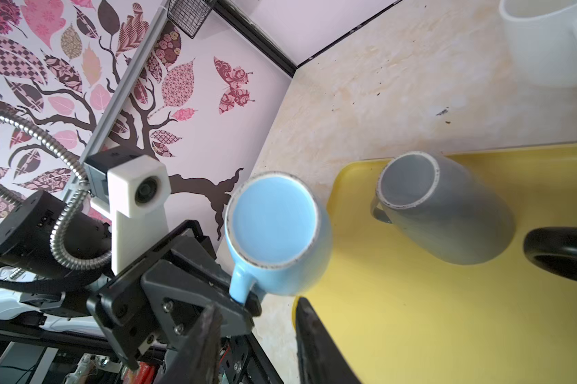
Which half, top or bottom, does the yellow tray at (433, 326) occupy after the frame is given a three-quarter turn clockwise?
top

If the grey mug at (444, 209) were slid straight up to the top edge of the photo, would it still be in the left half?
no

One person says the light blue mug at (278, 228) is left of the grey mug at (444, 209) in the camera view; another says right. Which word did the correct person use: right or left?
left

